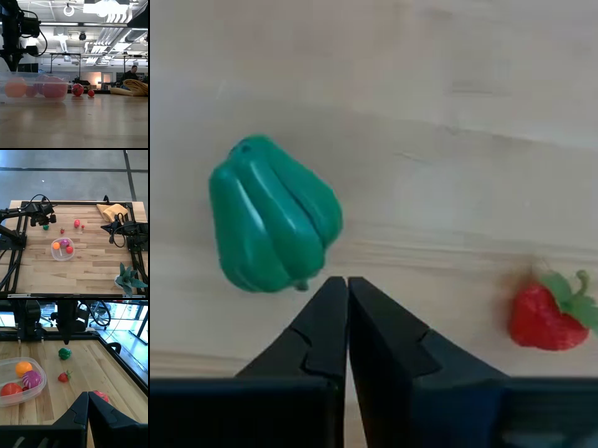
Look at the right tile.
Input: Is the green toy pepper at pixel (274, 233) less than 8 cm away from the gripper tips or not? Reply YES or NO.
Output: YES
